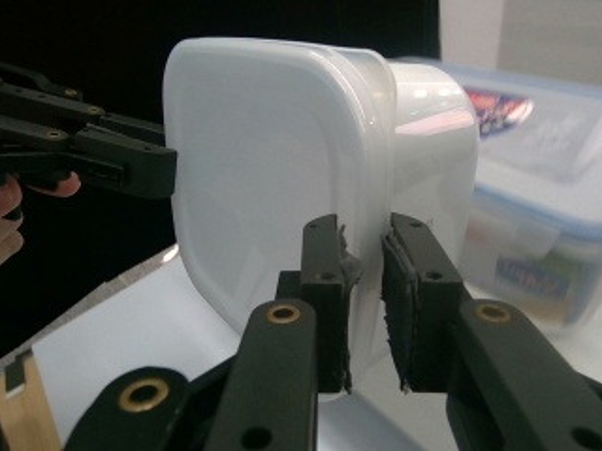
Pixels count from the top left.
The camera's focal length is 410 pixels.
[request] What's the length of the vector from point (576, 94) to point (285, 113) in inches? Leave out the unit.
[reply] 7.3
[request] What is the Euclidean distance between point (200, 186) and point (179, 119) in inches? Leave out the unit.
[reply] 1.2
[request] how far is point (53, 395) from point (168, 265) in real life
I need it in inches. Leave out the unit.
[reply] 7.9
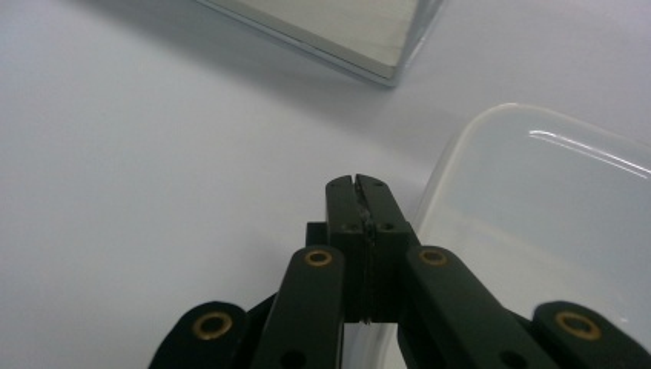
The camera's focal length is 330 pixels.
[request] What's the length of the vector from point (536, 179) to point (576, 102) in inches? Leave out the unit.
[reply] 2.6
[request] What is the Euclidean distance between point (131, 29) and point (63, 157) in inches? Leave out the unit.
[reply] 3.7
[request] how far is point (49, 263) from point (364, 40) in real life
I need it in inches. Leave out the unit.
[reply] 7.7
